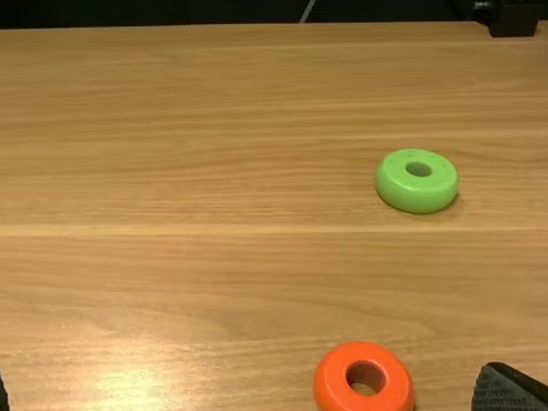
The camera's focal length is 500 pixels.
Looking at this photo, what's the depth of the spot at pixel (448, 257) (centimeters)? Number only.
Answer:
29.8
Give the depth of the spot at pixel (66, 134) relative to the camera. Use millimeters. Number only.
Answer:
395
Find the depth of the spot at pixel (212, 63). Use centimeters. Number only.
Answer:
50.0
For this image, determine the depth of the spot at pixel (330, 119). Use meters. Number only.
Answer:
0.419
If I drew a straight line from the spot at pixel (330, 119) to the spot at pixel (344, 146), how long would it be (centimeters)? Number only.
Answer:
4.2
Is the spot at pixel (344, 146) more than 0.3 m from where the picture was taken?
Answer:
Yep.
